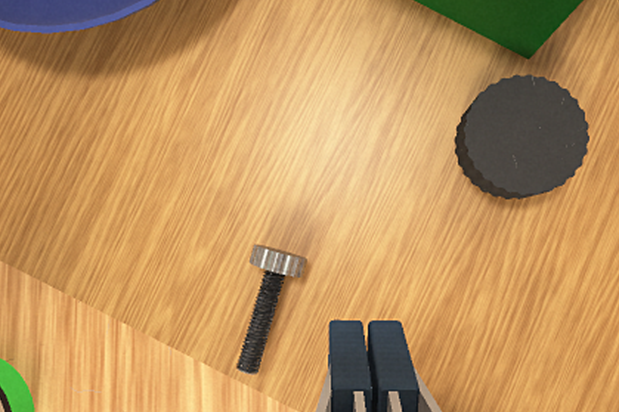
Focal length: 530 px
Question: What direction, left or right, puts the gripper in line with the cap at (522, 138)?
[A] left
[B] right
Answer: [B]

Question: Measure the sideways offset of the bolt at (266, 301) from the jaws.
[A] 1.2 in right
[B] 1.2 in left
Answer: [B]

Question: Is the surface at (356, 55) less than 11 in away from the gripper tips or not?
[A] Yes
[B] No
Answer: [A]

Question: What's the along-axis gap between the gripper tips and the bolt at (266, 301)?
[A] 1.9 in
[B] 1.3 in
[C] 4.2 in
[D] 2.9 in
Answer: [C]

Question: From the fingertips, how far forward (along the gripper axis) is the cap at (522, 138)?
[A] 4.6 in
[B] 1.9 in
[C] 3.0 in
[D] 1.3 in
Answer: [A]

